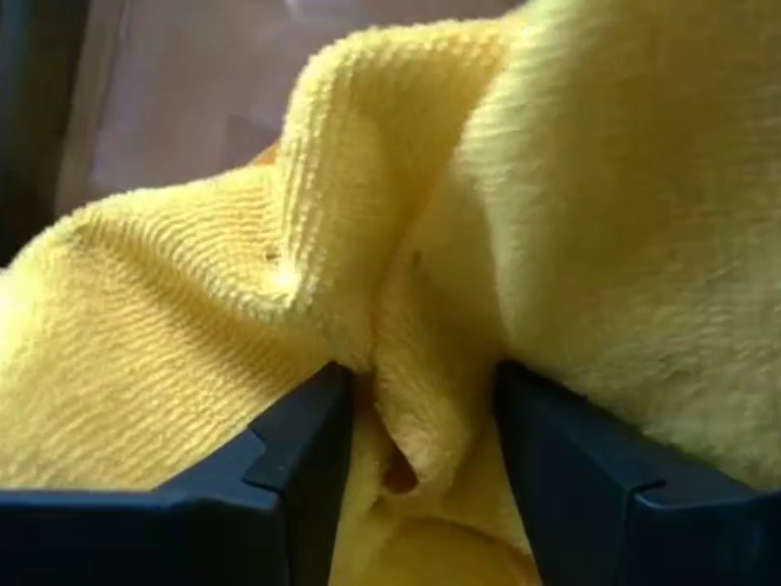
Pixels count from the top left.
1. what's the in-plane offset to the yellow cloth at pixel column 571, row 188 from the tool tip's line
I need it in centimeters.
Right 1.8 cm, up 4.4 cm
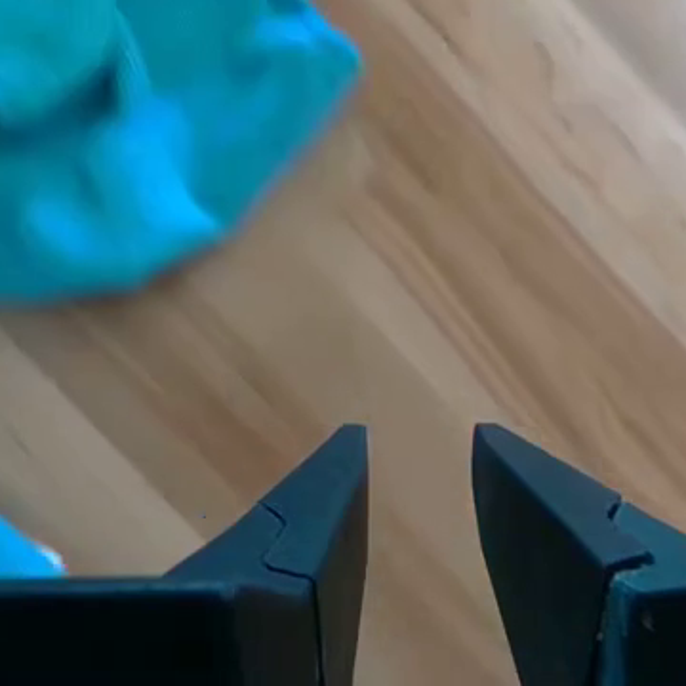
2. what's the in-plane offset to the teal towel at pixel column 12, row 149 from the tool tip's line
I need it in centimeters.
Left 11.4 cm, up 4.6 cm
